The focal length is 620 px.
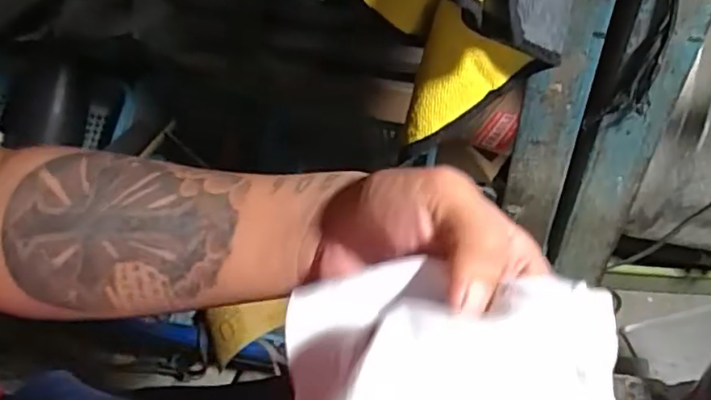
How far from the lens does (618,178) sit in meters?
0.46

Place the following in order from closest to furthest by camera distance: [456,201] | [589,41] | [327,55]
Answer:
[456,201] < [589,41] < [327,55]

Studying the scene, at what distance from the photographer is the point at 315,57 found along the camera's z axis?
1300mm

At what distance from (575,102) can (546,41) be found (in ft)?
0.28

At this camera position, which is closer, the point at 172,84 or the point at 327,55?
the point at 172,84

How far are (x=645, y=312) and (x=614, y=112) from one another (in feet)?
2.21

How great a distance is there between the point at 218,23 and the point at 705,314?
3.499ft

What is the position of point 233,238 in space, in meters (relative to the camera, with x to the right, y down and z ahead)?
(-0.060, 0.018, 0.326)

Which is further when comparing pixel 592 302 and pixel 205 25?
pixel 205 25

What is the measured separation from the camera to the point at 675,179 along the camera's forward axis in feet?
2.14

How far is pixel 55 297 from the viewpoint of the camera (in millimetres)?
356

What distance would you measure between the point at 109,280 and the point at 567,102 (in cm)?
30.7

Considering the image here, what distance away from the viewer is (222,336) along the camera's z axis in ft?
2.42

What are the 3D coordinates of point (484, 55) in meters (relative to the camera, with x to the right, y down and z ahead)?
(0.081, -0.091, 0.380)

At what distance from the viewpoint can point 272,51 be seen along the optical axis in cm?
132.8

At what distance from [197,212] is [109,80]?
0.67m

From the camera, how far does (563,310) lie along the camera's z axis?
0.22 m

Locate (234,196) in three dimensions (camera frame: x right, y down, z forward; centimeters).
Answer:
(-6.0, -0.3, 33.2)

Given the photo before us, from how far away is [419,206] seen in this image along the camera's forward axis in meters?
0.25

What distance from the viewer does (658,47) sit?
36.3 centimetres

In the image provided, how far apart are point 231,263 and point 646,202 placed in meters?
0.56

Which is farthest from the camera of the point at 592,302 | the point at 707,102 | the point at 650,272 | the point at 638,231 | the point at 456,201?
the point at 650,272

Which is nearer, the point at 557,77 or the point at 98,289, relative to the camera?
the point at 98,289
